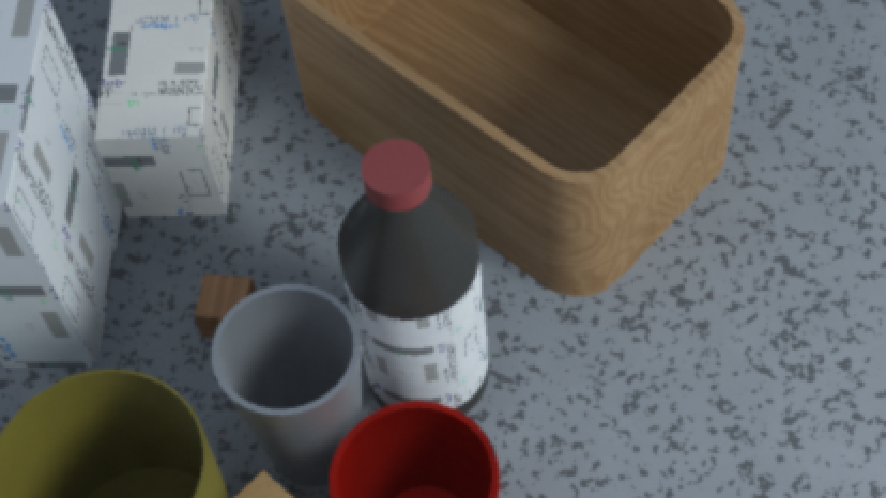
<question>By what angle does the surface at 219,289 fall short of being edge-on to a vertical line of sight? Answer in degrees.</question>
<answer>90°.</answer>
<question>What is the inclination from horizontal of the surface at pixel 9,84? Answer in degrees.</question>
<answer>0°.</answer>
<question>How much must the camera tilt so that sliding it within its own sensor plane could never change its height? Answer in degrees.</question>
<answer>31°.</answer>
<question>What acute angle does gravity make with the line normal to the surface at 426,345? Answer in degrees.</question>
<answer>90°.</answer>
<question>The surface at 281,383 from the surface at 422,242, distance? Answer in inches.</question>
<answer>6.1 inches.</answer>
